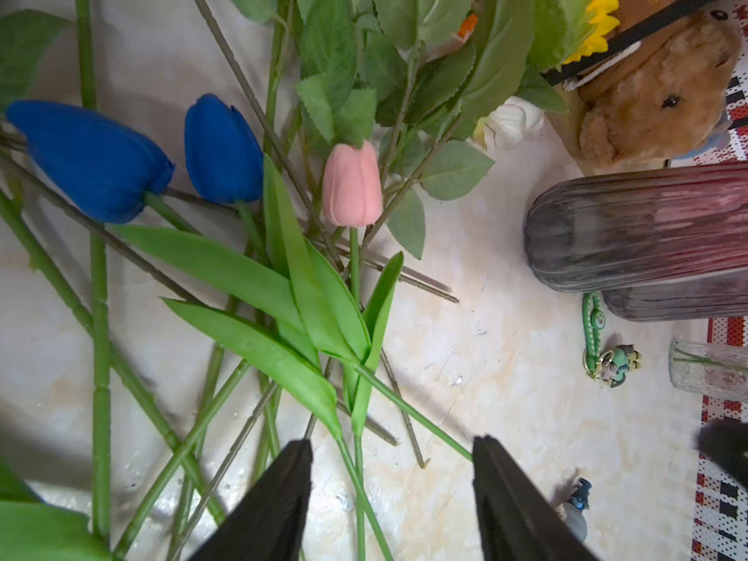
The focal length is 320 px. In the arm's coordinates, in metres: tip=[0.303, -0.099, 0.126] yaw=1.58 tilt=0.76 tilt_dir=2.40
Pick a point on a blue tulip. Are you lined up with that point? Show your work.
Blue tulip: pixel (97, 158)
Where the gripper would land if it went straight down: (307, 390)
Error right in the image ≈ -0.081 m
Error up in the image ≈ 0.092 m
Image right, in the arm's axes = (cos(yaw), sin(yaw)) = (cos(1.58), sin(1.58)) = (-0.009, 1.000)
Image up, in the arm's axes = (-sin(yaw), cos(yaw)) = (-1.000, -0.009)
Move = error right × image right + error up × image up = -0.081 × (-0.009, 1.000) + 0.092 × (-1.000, -0.009) = (-0.091, -0.082) m
Target = tip + move = (0.303, -0.099) + (-0.091, -0.082) = (0.212, -0.181) m
Distance to move = √((-0.091)² + (-0.082)²) = 0.122 m
Lined up (within 0.02 m)? 0.122 ≥ 0.02, so no
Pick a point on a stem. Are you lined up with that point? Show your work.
Stem: pixel (363, 370)
Where the gripper would land if it went straight down: (307, 390)
Error right in the image ≈ 0.032 m
Error up in the image ≈ 0.005 m
Image right, in the arm's axes = (cos(yaw), sin(yaw)) = (cos(1.58), sin(1.58)) = (-0.009, 1.000)
Image up, in the arm's axes = (-sin(yaw), cos(yaw)) = (-1.000, -0.009)
Move = error right × image right + error up × image up = 0.032 × (-0.009, 1.000) + 0.005 × (-1.000, -0.009) = (-0.005, 0.032) m
Target = tip + move = (0.303, -0.099) + (-0.005, 0.032) = (0.298, -0.067) m
Distance to move = √((-0.005)² + 0.032²) = 0.032 m
Lined up (within 0.02 m)? 0.032 ≥ 0.02, so no
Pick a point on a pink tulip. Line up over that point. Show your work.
Pink tulip: pixel (353, 195)
Where the gripper would land if it went straight down: (307, 390)
Error right in the image ≈ 0.020 m
Error up in the image ≈ 0.095 m
Image right, in the arm's axes = (cos(yaw), sin(yaw)) = (cos(1.58), sin(1.58)) = (-0.009, 1.000)
Image up, in the arm's axes = (-sin(yaw), cos(yaw)) = (-1.000, -0.009)
Move = error right × image right + error up × image up = 0.020 × (-0.009, 1.000) + 0.095 × (-1.000, -0.009) = (-0.095, 0.019) m
Target = tip + move = (0.303, -0.099) + (-0.095, 0.019) = (0.208, -0.080) m
Distance to move = √((-0.095)² + 0.019²) = 0.097 m
Lined up before moving (within 0.02 m)? 0.097 ≥ 0.02, so no
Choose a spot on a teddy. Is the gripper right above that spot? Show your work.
Teddy: pixel (652, 115)
Where the gripper would land if it went straight down: (307, 390)
Error right in the image ≈ 0.316 m
Error up in the image ≈ 0.204 m
Image right, in the arm's axes = (cos(yaw), sin(yaw)) = (cos(1.58), sin(1.58)) = (-0.009, 1.000)
Image up, in the arm's axes = (-sin(yaw), cos(yaw)) = (-1.000, -0.009)
Move = error right × image right + error up × image up = 0.316 × (-0.009, 1.000) + 0.204 × (-1.000, -0.009) = (-0.207, 0.314) m
Target = tip + move = (0.303, -0.099) + (-0.207, 0.314) = (0.096, 0.215) m
Distance to move = √((-0.207)² + 0.314²) = 0.376 m
Lined up (within 0.02 m)? 0.376 ≥ 0.02, so no
